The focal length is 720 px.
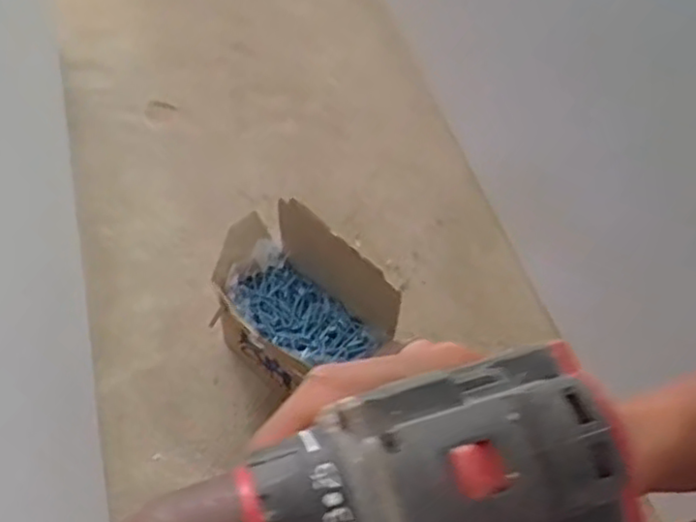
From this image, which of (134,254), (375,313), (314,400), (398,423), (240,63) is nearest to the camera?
(398,423)

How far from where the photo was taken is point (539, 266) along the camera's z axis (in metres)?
0.924

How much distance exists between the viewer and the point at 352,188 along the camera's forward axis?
0.976 meters

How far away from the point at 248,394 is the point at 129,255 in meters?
0.275

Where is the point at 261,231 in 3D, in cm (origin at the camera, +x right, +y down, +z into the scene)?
(-9.7, -3.3, 79.6)

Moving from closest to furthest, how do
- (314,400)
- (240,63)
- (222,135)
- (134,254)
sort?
(314,400) < (134,254) < (222,135) < (240,63)

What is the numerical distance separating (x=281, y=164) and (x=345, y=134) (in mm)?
187

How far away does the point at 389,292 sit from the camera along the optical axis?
68.4 centimetres

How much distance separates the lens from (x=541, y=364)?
0.193 meters

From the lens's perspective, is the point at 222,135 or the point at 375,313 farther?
the point at 222,135

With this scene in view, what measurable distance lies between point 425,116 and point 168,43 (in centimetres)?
46.2

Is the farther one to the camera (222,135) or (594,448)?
(222,135)

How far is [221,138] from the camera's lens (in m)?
1.041

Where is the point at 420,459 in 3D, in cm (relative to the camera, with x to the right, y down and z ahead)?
(1.7, 4.7, 17.1)

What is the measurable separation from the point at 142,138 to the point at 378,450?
0.943m

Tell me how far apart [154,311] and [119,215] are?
6.48 inches

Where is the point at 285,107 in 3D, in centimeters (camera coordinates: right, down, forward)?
(-10.1, -24.5, 113.9)

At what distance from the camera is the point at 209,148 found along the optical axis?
1.023 m

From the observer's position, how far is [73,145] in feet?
3.373

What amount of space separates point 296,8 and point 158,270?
0.613 metres

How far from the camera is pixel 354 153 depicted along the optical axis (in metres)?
1.131

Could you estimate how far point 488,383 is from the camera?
191 mm
